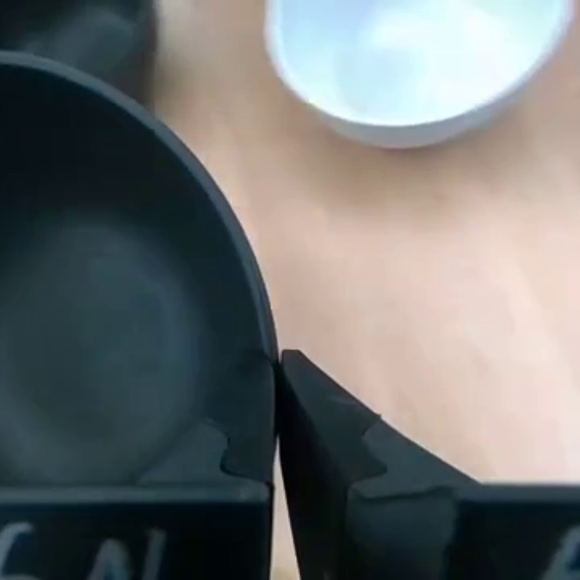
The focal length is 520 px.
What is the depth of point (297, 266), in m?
0.33
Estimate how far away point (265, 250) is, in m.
0.33
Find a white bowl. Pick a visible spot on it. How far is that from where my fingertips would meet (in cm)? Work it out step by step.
Where the fingertips would meet: pixel (280, 377), depth: about 10.9 cm
White bowl: pixel (410, 70), depth: about 33.6 cm
Ahead = object depth - fingertip depth = 33.6 - 10.9 = 22.7 cm
Right of the fingertips: about 10.6 cm
Down from the fingertips: about -16.0 cm
Straight-line distance = sqrt(ahead^2 + right^2 + down^2) = sqrt(22.7^2 + 10.6^2 + (-16.0)^2) = 29.7 cm
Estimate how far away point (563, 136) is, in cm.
29.6
